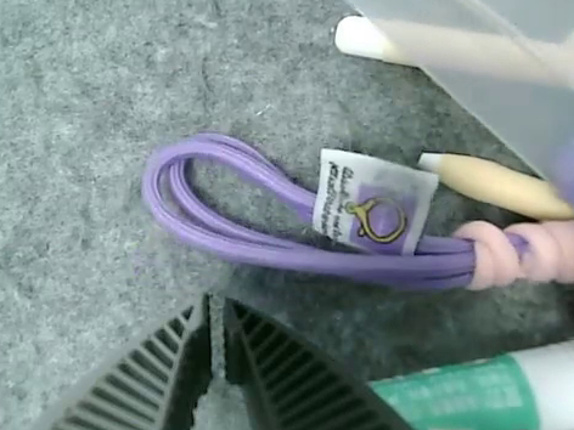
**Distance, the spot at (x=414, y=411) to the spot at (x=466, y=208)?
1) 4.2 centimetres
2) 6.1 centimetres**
2)

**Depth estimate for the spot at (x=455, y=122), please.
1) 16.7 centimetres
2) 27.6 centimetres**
1)

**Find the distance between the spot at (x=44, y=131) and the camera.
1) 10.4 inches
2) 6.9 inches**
2)

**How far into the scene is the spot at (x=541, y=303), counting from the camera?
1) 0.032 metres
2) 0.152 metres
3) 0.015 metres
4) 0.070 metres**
2)

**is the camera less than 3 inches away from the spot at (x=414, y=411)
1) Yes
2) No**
2)

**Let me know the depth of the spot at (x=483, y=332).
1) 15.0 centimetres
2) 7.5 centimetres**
1)

